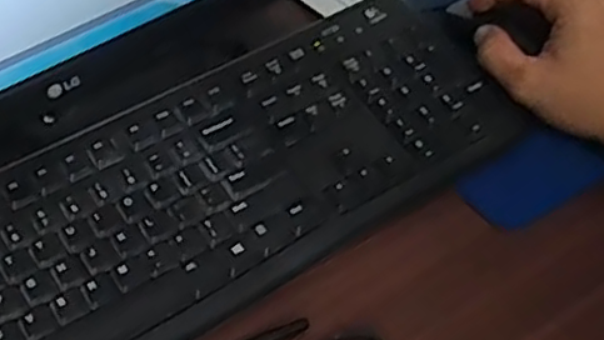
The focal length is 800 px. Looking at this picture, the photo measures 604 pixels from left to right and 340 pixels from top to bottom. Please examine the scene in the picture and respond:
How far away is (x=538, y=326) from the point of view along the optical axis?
0.454m

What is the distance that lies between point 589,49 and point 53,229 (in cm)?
33.8

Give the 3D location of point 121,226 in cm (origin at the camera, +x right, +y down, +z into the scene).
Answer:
(-10.5, 3.3, 45.6)

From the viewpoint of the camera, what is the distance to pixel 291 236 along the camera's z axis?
0.465m

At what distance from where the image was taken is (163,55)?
55.1 centimetres

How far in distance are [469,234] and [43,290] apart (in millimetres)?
252

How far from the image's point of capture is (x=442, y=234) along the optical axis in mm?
485

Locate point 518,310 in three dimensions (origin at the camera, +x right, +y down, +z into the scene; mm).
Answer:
(121, 80, 460)

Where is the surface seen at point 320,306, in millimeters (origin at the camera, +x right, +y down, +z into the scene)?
(10, 77, 447)

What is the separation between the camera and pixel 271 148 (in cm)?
49.8

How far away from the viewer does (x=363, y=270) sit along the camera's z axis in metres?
0.461

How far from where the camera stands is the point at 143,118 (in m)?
0.503

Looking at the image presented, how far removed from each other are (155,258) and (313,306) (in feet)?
0.306

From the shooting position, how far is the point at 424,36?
22.18 inches

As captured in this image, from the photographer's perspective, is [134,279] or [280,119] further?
[280,119]

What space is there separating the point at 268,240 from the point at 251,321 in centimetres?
5.0

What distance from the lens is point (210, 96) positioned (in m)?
0.517

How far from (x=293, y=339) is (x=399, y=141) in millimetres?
148

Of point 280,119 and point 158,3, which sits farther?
point 280,119

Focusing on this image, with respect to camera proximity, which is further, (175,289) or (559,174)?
(559,174)

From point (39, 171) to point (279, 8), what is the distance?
9.61 inches
